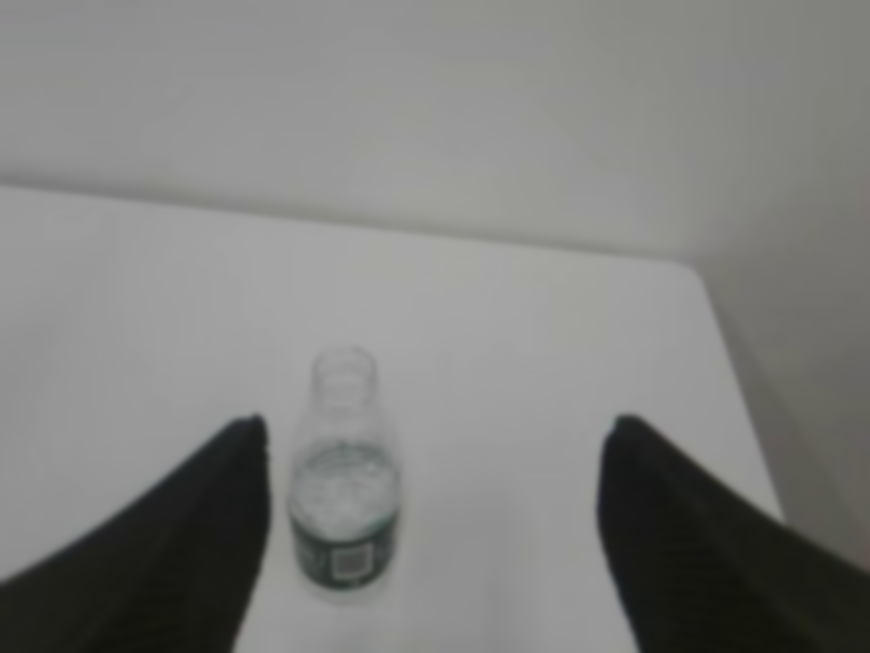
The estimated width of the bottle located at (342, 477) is 5.4 centimetres.
